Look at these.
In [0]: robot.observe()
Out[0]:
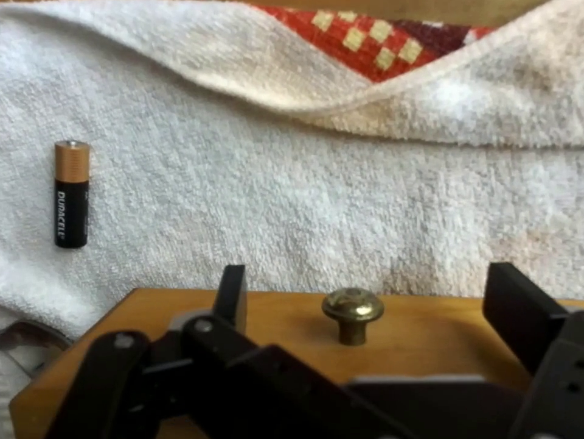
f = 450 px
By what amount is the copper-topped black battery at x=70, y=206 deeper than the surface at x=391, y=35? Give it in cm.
~3.7 centimeters
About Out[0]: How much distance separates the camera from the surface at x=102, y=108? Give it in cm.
~19.2 centimeters
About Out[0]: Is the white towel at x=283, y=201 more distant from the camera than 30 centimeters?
No
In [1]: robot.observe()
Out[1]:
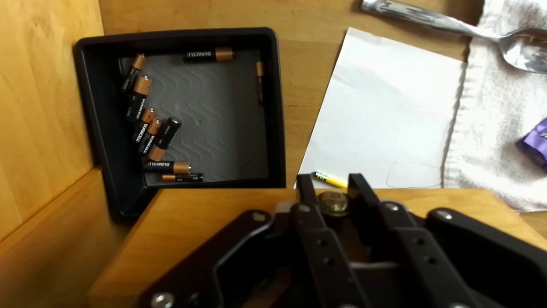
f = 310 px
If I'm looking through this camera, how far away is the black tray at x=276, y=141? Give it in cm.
~30.6 centimeters
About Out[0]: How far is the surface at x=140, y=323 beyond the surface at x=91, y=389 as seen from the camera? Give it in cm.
~8.3 centimeters
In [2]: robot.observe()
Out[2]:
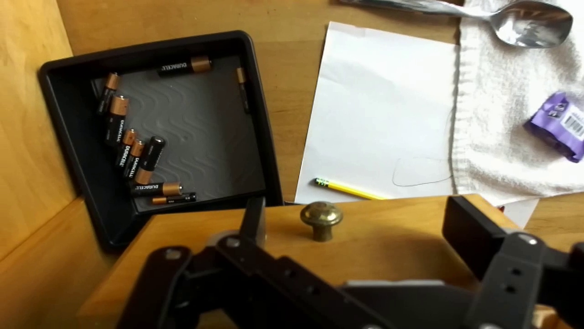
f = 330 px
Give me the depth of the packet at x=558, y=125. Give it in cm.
~33.2 centimeters
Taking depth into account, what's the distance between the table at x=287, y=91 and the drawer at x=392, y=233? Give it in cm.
~19.6 centimeters
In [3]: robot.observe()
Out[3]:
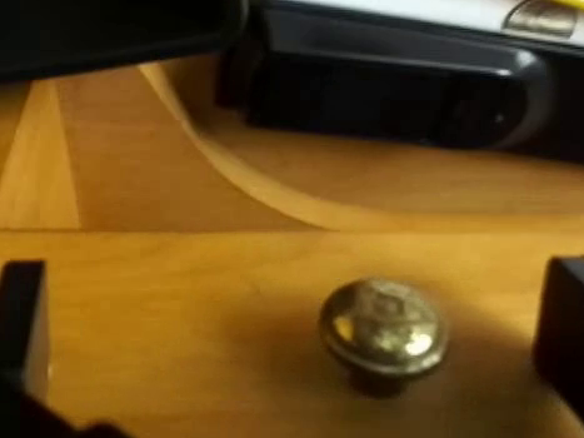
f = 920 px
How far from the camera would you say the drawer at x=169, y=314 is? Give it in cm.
~18.0 centimeters
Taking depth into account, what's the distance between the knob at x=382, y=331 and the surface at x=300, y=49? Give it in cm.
~17.1 centimeters
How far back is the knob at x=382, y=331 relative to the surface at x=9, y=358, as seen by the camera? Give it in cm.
~4.3 centimeters
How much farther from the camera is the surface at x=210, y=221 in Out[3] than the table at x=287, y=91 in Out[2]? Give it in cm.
5.1 centimeters
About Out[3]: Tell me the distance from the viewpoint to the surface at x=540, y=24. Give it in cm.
~34.2 centimeters
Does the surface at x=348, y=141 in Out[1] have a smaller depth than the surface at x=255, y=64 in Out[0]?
No
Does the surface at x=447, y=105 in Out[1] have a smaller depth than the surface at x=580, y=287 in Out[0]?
No
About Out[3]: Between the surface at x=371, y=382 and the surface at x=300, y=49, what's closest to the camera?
The surface at x=371, y=382
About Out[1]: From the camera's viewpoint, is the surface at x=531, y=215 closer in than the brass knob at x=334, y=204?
No
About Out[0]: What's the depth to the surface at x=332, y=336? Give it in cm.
~16.0 centimeters
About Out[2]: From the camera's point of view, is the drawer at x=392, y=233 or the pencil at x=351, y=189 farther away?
The pencil
